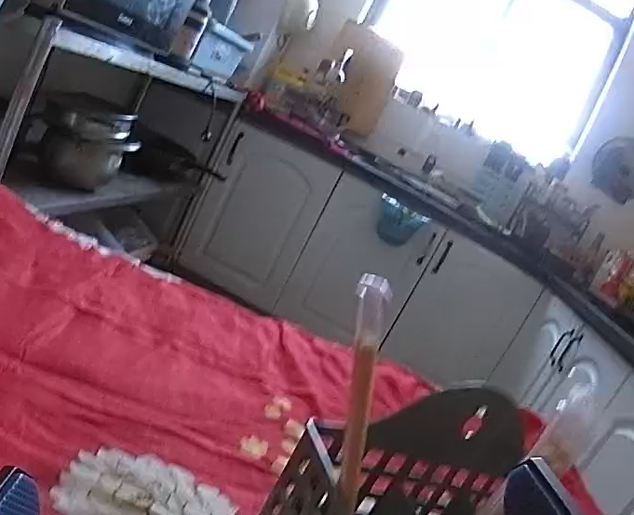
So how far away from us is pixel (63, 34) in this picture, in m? About 0.849 meters.
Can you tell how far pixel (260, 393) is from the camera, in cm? I'd estimate 46.9 centimeters.
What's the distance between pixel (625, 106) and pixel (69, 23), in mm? Somewhere around 2328 millimeters.
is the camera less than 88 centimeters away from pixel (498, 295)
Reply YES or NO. NO
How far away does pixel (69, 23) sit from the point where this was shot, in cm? About 88.1 centimeters from the camera.
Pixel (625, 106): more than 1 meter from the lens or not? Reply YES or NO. YES
